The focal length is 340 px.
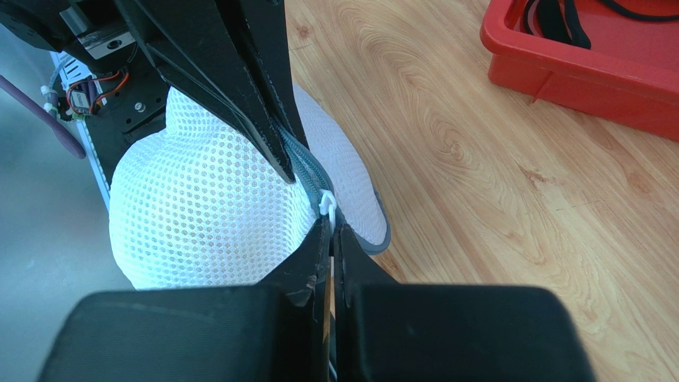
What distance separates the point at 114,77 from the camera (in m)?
0.382

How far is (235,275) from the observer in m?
0.180

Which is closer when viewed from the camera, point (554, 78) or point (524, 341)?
point (524, 341)

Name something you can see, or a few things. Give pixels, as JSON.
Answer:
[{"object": "mesh", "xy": [231, 239]}]

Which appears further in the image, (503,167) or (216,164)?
(503,167)

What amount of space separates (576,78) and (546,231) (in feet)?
0.380

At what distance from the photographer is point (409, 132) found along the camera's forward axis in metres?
0.311

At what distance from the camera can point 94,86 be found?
399 millimetres

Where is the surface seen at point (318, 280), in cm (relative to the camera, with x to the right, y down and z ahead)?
(-0.4, 2.3, 8.5)

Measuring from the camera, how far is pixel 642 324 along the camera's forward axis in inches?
9.56

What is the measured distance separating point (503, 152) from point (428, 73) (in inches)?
3.93

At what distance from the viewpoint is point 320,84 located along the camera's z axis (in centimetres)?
34.1

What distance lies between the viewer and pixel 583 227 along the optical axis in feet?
0.867

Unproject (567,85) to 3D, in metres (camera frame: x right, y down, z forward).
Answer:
(0.177, -0.079, 0.257)

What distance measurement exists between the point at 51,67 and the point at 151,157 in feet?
1.272

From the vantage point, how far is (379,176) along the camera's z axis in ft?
1.010

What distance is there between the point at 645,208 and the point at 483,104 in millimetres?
145
